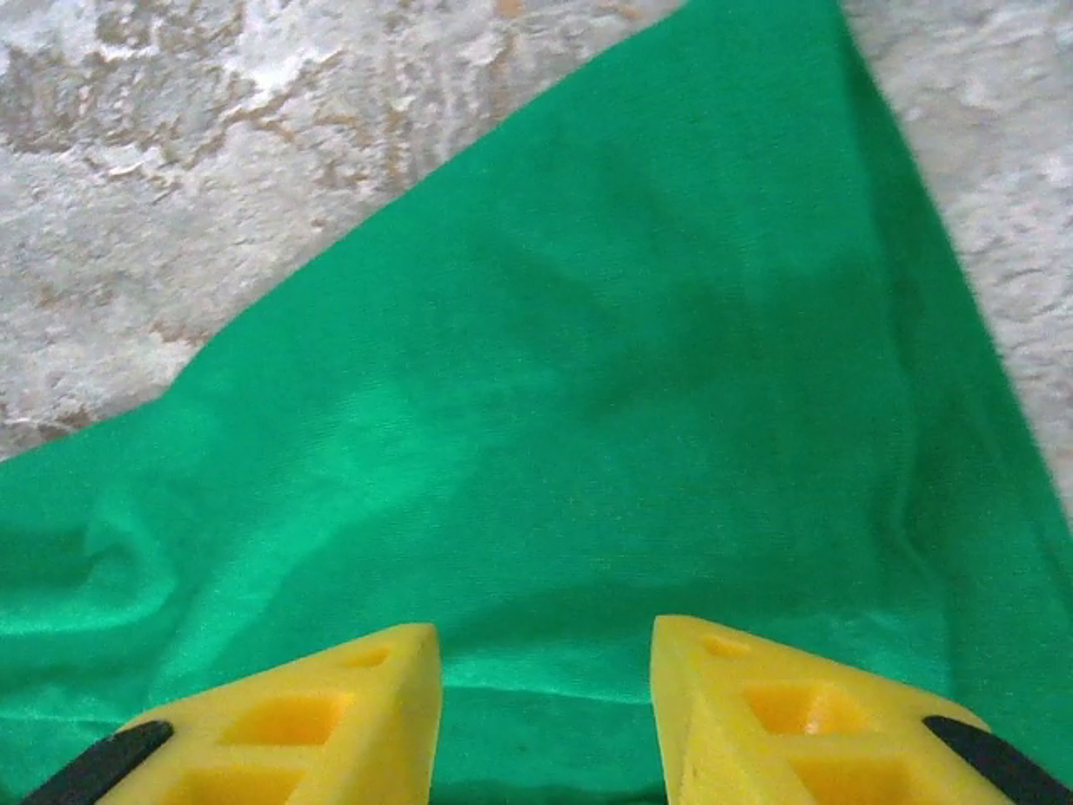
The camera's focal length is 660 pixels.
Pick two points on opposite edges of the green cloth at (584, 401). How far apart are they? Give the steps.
Real span ~ 19.0 cm
Endpoints: (140, 409), (1012, 395)
Span in the image = sqrt((1012 - 140)**2 + (409 - 395)**2) = 872 px
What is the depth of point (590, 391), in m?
0.118
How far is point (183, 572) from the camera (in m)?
0.168
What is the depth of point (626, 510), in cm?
12.4
